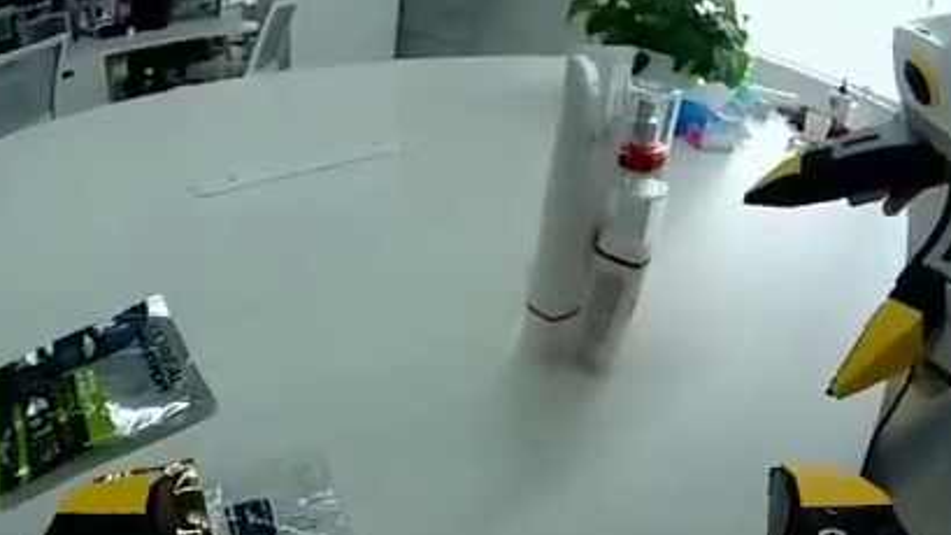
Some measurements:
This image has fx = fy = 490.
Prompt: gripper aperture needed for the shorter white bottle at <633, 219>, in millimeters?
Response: roughly 32 mm

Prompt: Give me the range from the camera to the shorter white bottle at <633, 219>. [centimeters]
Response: roughly 24.6 cm

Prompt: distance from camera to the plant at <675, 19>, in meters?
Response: roughly 0.832 m

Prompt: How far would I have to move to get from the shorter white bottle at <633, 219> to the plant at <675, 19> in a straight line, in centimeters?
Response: roughly 79.6 cm

